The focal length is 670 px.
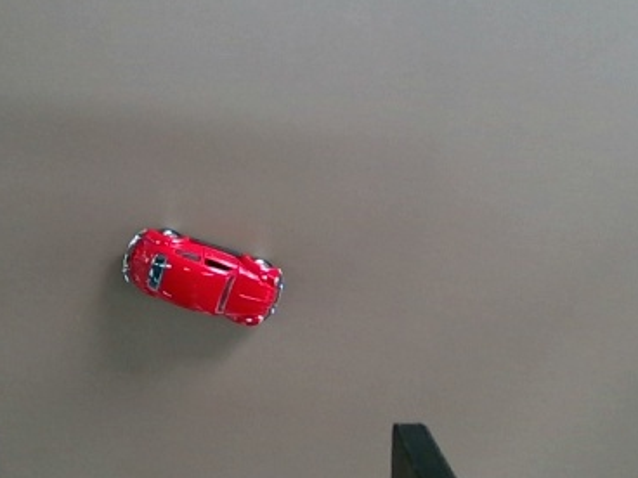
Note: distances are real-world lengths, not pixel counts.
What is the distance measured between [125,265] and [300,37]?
0.199 metres

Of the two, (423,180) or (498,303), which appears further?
(498,303)

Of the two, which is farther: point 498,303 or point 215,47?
point 498,303

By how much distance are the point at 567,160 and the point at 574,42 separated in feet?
0.271

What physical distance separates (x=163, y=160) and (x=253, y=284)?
106 mm

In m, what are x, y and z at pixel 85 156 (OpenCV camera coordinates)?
(-0.161, -0.057, 0.446)

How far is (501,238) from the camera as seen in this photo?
0.511 metres

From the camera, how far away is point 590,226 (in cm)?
51.8

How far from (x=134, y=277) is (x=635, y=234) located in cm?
36.7

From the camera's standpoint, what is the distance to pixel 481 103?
47.7 centimetres

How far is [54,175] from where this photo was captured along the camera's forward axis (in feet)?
1.464

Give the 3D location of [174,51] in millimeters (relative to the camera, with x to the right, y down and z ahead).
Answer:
(-97, -126, 433)

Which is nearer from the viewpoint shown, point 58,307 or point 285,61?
point 285,61

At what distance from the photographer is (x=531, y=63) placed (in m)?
0.474

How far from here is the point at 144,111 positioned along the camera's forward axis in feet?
1.453

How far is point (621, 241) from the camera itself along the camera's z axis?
0.526 m

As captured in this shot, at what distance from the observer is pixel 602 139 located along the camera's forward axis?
1.637ft

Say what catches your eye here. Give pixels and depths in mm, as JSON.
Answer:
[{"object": "toy", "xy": [201, 274], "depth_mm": 451}]
